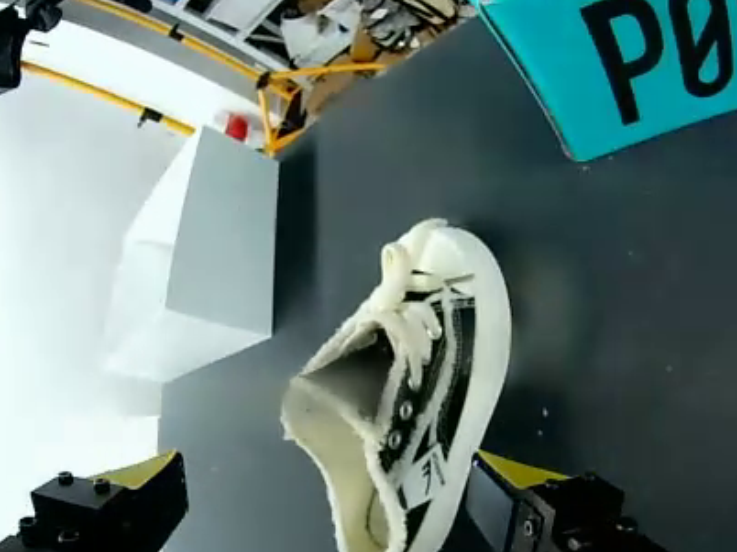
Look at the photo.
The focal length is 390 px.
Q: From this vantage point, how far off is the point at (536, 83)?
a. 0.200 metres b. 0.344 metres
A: a
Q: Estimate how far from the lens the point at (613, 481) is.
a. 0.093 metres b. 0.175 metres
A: b
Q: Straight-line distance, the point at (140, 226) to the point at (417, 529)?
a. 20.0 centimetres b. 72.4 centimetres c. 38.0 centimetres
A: b
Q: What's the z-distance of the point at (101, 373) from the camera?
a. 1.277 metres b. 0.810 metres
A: a
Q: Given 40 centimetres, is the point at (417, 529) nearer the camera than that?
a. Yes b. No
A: a
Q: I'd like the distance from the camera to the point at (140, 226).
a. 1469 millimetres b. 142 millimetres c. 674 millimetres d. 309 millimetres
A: c
